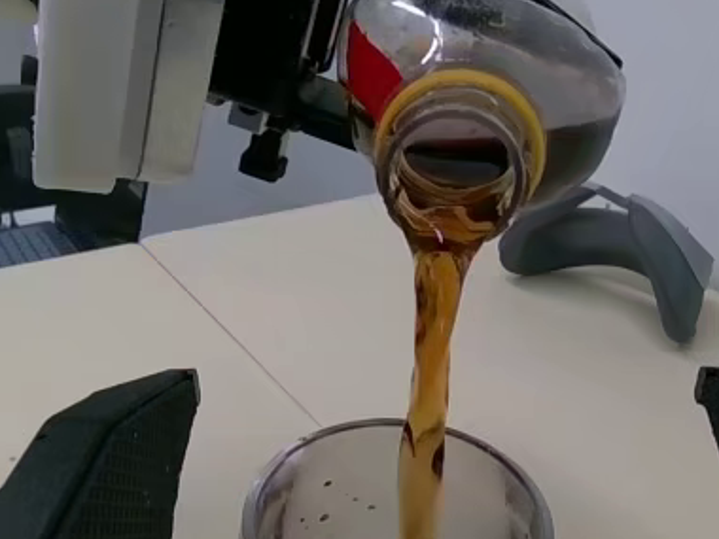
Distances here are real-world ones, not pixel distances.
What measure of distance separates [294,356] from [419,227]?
388mm

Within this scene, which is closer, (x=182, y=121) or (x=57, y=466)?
(x=57, y=466)

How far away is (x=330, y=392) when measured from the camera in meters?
0.476

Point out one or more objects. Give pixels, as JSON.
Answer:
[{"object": "drink", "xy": [432, 343]}]

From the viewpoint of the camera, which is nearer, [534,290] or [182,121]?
[182,121]

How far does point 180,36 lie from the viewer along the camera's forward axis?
0.144 m

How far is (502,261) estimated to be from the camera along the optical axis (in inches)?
24.59

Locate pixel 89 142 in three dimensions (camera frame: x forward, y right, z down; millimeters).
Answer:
(148, -53, -24)

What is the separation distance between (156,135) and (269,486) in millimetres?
77

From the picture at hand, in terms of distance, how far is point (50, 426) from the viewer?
77mm

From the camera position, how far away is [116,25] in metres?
0.141

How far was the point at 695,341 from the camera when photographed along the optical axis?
553 mm

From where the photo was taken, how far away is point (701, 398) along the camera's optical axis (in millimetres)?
101

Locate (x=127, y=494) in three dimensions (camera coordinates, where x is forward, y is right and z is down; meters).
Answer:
(0.074, -0.023, 0.023)

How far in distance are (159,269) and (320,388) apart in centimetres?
22.5

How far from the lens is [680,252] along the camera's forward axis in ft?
1.691

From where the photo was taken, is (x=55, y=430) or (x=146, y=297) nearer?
(x=55, y=430)

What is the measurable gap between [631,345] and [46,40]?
0.486 m
